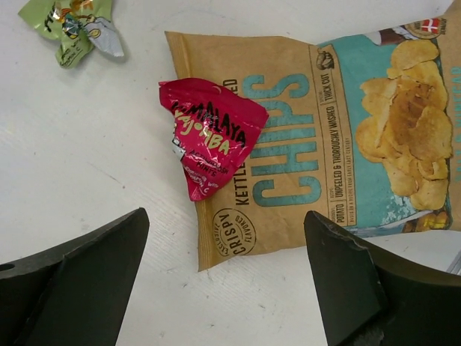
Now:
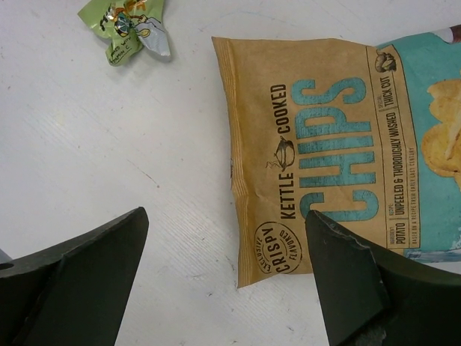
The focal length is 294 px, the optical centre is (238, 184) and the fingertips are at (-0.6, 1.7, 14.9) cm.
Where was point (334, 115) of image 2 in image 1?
[282, 108]
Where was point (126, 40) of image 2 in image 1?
[76, 42]
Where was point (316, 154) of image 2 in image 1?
[266, 145]
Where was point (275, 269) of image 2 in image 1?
[232, 252]
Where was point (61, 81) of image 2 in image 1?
[7, 86]
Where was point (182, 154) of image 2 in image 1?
[144, 153]
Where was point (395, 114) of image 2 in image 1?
[334, 108]
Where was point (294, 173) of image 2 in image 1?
[246, 162]
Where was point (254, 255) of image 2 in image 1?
[213, 240]
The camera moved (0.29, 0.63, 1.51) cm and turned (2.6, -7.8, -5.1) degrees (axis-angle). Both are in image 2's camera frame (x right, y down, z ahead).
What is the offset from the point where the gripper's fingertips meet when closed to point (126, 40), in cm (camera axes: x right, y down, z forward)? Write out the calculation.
Same point in image 1: (76, 42)
Lens distortion: small
Without the rotation = (76, 42) rotated by (-2.6, 7.8, 5.1) degrees = (139, 55)
Shift in y = 55 - 40 = 15 px
Pixels from centre = 55 - 184 = -129 px
Depth = (focal length * move down - pixels from centre * move ahead) / shift = (294 * 0.63 - (-129) * 1.51) / 15 = (185.22 - (-194.79)) / 15 = 380.01 / 15 = 25.3 cm
Right of the camera ~ -9.8 cm
Down from the camera ~ -12.5 cm
Offset = (right, down, depth) - fingertips = (-9.8, -12.5, 25.3) - (-0.6, 1.7, 14.9) = (-9.2, -14.2, 10.4) cm
Is that point where the fingertips would close? no
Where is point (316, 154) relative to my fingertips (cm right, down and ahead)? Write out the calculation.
Same point in image 1: (266, 145)
Lens distortion: small
Without the rotation = (266, 145) rotated by (-2.6, 7.8, 5.1) degrees = (310, 162)
Shift in y = 162 - 154 = 8 px, too small to triangulate
Depth by eye ~ 21.1 cm
Right of the camera = (x - centre x) * depth / focal length = (316 - 238) * 21.1 / 294 = 5.6 cm
Down from the camera = (y - centre y) * depth / focal length = (154 - 184) * 21.1 / 294 = -2.2 cm
Offset = (right, down, depth) - fingertips = (5.6, -2.2, 21.1) - (-0.6, 1.7, 14.9) = (6.2, -3.9, 6.2) cm
Is that point where the fingertips would close? no
